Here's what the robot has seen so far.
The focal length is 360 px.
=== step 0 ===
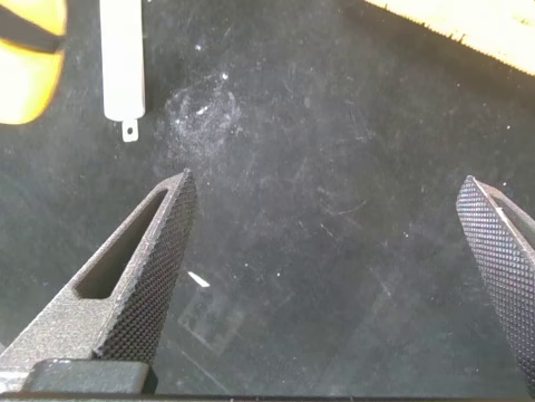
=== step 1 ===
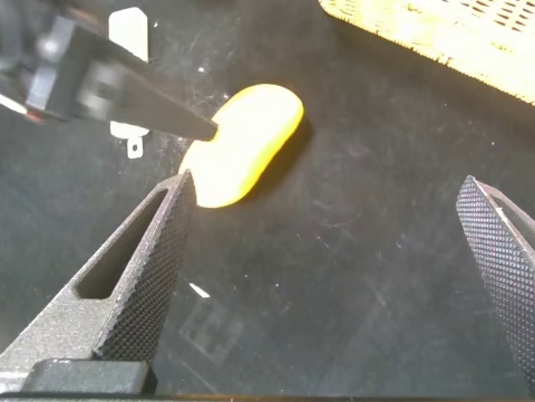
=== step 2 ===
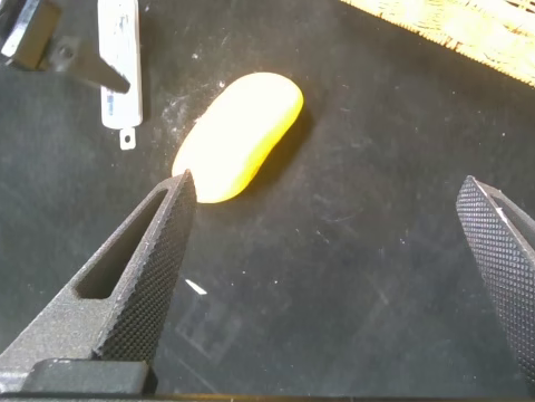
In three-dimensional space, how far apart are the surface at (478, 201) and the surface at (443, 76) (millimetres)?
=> 190 mm
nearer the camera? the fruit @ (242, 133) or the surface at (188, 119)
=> the fruit @ (242, 133)
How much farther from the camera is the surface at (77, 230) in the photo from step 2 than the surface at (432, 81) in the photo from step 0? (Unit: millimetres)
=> 113 mm
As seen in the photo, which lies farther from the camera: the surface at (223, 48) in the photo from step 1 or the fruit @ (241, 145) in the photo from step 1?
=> the surface at (223, 48) in the photo from step 1
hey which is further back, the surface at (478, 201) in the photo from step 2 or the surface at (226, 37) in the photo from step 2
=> the surface at (226, 37) in the photo from step 2
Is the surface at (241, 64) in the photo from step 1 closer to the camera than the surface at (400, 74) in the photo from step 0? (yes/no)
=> no
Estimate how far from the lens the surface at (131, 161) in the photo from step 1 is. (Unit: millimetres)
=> 372 mm
